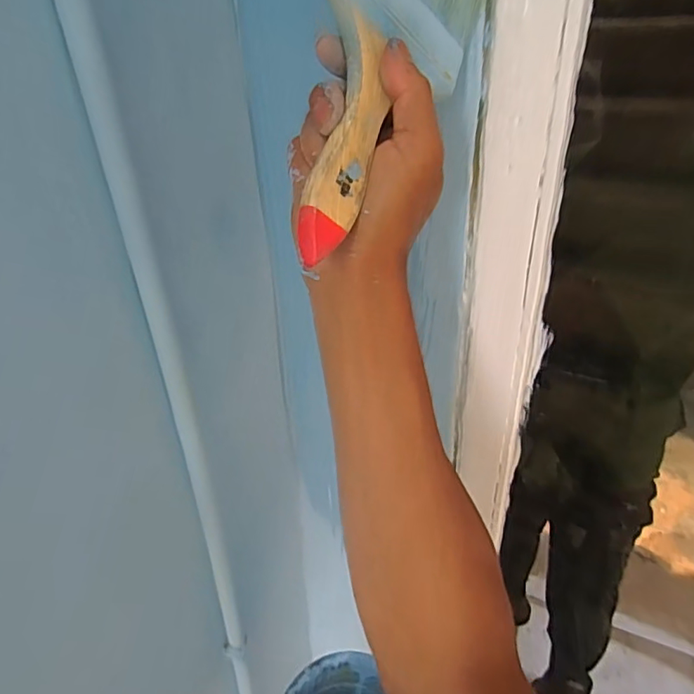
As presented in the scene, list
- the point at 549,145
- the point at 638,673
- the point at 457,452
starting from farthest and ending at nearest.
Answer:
1. the point at 638,673
2. the point at 457,452
3. the point at 549,145

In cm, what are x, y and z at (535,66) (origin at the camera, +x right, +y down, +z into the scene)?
(10.9, -16.3, 29.0)

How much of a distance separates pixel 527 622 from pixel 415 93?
1.682 meters

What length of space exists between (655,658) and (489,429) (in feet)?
4.492

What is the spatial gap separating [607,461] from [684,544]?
0.404 meters

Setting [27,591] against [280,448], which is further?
[280,448]

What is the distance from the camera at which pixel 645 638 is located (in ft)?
4.740

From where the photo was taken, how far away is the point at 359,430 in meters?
0.288

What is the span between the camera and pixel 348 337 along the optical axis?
0.274 meters

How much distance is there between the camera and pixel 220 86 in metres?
0.339

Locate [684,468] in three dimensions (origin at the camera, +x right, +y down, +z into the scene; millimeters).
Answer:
(1205, 422, 1958)

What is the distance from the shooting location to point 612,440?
1.690 m

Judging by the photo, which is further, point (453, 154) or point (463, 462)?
point (463, 462)

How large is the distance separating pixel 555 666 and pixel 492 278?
4.565 ft

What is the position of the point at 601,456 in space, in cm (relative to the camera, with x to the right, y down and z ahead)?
(80.6, 33.8, 172.4)

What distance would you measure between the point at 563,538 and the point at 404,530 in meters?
1.306

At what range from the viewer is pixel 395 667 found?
326 mm

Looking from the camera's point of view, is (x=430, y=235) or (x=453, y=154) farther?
(x=430, y=235)

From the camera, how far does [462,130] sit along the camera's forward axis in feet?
1.066

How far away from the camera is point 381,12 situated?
9.65 inches

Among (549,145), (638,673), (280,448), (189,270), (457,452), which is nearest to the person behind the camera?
(549,145)

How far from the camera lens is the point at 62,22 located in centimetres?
22.8

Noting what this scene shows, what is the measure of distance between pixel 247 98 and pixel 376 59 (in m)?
0.158
